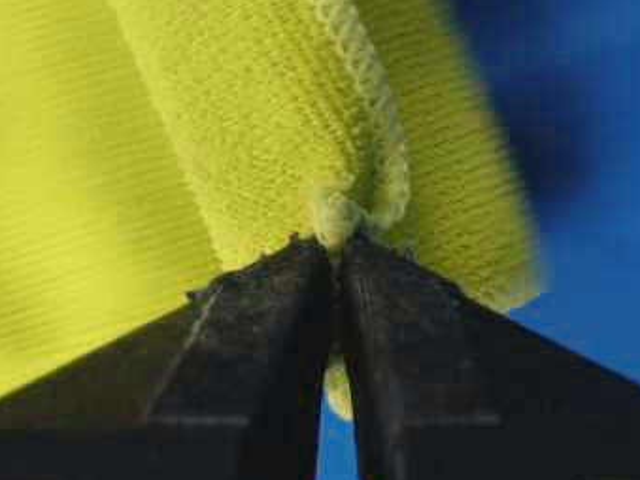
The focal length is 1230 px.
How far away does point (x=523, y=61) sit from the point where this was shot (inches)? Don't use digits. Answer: Nine inches
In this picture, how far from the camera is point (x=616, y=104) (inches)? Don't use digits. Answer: Nine inches
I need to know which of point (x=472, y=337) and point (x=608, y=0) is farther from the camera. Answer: Point (x=608, y=0)
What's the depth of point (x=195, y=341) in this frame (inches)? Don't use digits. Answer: Four inches
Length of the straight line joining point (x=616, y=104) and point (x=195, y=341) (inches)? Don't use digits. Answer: Six inches
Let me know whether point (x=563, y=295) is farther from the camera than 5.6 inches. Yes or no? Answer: Yes
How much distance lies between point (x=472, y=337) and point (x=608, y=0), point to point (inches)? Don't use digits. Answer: Six inches
